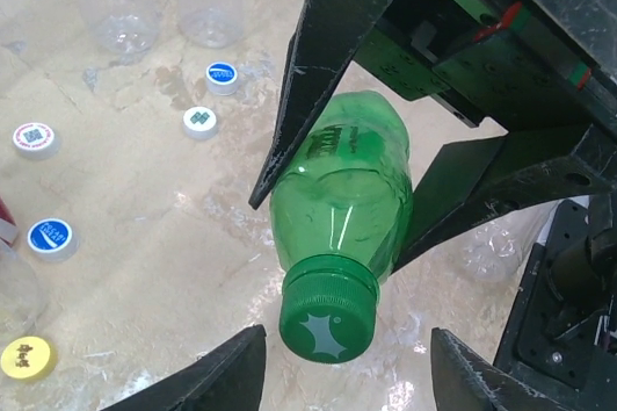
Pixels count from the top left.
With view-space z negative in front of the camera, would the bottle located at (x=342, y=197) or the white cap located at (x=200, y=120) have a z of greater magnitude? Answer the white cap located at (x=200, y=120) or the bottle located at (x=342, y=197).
the white cap
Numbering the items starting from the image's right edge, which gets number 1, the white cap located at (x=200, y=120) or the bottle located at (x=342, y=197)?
the bottle
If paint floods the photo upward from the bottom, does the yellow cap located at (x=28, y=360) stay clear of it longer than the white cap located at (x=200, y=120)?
no
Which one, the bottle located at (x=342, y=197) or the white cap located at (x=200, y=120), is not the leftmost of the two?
the bottle
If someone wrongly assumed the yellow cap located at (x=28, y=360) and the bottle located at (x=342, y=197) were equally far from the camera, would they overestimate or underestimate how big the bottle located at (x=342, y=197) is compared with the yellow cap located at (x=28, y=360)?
overestimate
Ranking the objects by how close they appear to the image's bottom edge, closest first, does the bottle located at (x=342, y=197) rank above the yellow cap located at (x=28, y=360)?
no
